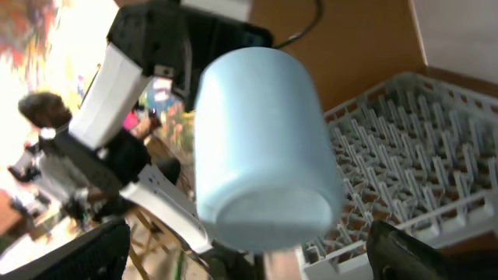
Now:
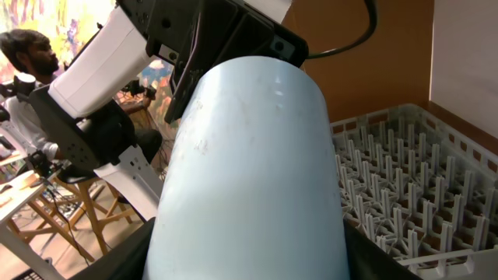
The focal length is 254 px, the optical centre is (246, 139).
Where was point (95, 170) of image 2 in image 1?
[120, 191]
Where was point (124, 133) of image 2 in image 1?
[137, 154]
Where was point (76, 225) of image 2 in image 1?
hidden
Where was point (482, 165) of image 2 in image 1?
[486, 111]
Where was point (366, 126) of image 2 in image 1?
[366, 104]
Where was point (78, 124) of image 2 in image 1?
[99, 154]
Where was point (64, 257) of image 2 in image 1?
out of view
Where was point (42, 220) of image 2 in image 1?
hidden
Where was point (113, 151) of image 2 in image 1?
[132, 171]
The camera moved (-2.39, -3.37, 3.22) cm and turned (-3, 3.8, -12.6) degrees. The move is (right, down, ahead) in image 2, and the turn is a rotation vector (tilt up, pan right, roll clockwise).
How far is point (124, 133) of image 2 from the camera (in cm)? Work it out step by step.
Match in image 1: (137, 154)
Lens distortion: small
With the camera's turn undone = (137, 154) rotated by (3, -3.8, 12.6) degrees = (117, 114)
Disparity in y = 114 - 133 = -19 px
Pixels from centre = 114 - 139 = -25 px
Depth = (focal length * move down - pixels from centre * move ahead) / disparity = (254 * (-3.37) - (-25) * 3.22) / (-19) = (-855.98 - (-80.5)) / (-19) = -775.48 / (-19) = 40.8 cm
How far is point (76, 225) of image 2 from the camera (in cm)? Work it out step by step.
Match in image 1: hidden, so can't triangulate
Depth ~ 222.9 cm
